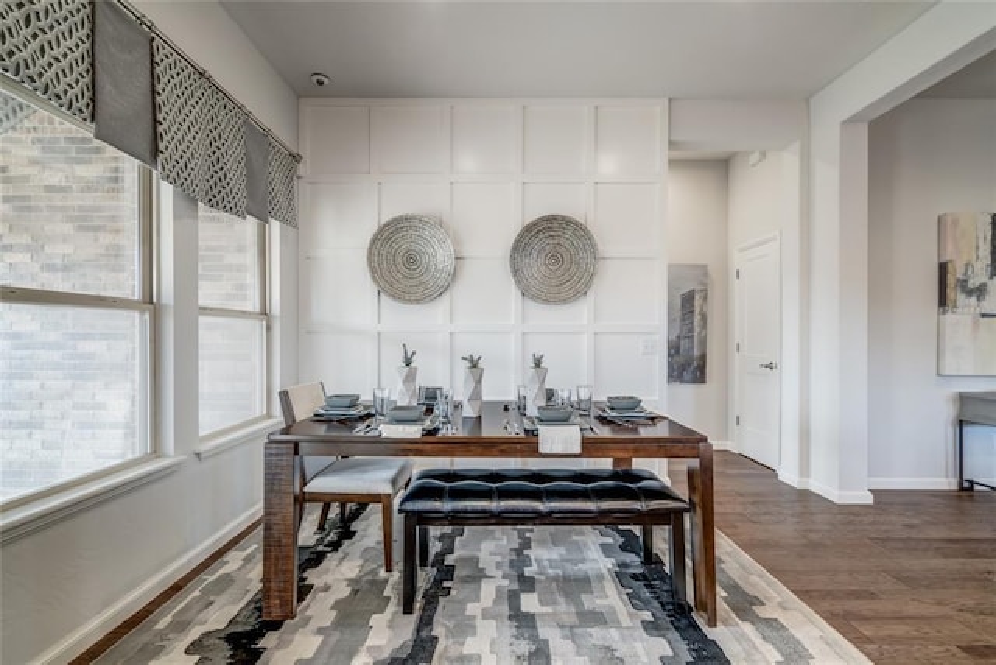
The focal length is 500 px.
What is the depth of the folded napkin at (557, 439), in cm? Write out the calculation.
Opposite edges: (537, 439), (582, 439)
Physical span ≈ 16.5 cm
Span in the image = 582 − 537 = 45 px
Depth = focal length × physical span / span in the image = 500 × 16.5 / 45 = 183.3 cm
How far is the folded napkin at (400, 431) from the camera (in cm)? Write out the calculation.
Opposite edges: (378, 429), (422, 430)
Physical span ≈ 17.1 cm
Span in the image = √((422 − 378)² + (430 − 429)²) = 44 px
Depth = focal length × physical span / span in the image = 500 × 17.1 / 44 = 194.3 cm
